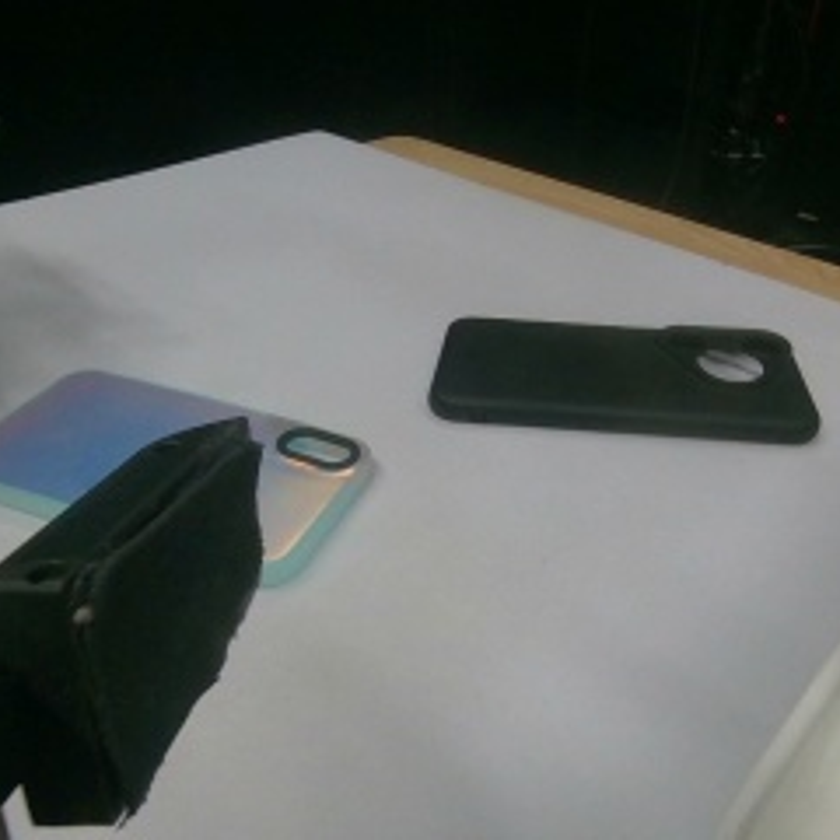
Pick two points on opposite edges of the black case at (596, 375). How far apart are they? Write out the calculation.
Physical size ≈ 16.0 cm
Opposite edges: (440, 366), (807, 389)
Size in the image = sqrt((807 - 440)^2 + (389 - 366)^2) = 368 px
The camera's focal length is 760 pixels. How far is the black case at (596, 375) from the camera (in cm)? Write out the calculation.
Depth = focal length * physical size / size in the image = 760 * 16.0 / 368 = 33.0 cm
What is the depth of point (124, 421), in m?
0.31
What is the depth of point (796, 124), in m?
1.95
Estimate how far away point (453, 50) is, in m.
1.54
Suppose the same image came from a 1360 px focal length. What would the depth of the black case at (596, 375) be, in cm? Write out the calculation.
Depth = focal length * physical size / size in the image = 1360 * 16.0 / 368 = 59.1 cm
